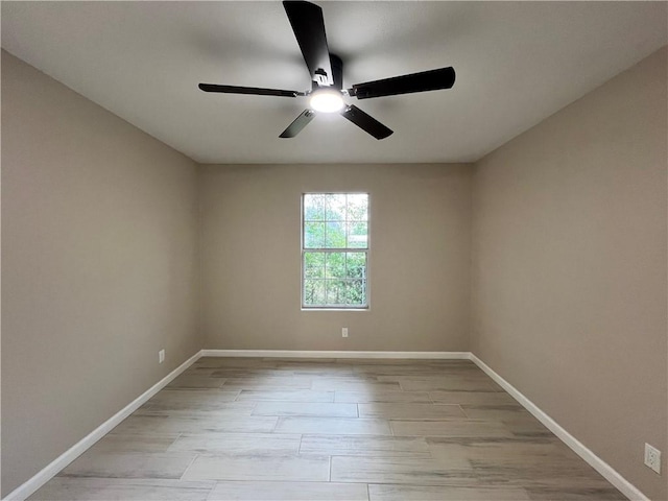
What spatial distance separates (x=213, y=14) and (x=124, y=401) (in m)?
2.80

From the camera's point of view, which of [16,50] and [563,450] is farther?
[563,450]

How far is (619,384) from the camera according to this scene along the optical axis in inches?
71.2

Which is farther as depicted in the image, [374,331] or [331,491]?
[374,331]

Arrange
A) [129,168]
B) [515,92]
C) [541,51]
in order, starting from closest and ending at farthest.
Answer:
1. [541,51]
2. [515,92]
3. [129,168]

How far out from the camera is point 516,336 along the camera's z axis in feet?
9.49

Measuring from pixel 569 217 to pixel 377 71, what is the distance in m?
1.70

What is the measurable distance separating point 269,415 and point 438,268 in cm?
252

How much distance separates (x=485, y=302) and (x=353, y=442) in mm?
2175

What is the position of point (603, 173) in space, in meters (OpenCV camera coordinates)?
(1.68, -0.48, 1.93)

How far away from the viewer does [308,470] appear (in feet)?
6.34

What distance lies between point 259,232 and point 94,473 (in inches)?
102

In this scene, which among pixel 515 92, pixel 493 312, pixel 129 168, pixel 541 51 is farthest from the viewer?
pixel 493 312

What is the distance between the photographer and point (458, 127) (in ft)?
8.71

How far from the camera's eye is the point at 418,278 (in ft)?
12.7

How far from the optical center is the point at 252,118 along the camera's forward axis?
8.09 ft

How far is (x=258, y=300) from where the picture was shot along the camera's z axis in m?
3.90

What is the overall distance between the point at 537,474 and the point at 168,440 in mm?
2452

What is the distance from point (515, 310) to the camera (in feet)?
9.57

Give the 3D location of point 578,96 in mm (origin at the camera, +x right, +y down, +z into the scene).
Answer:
(1643, -1033, 2084)

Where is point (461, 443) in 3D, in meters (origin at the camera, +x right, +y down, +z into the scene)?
(0.91, 1.37, 2.21)

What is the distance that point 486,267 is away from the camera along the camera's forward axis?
11.4ft

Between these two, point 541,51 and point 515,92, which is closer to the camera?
point 541,51
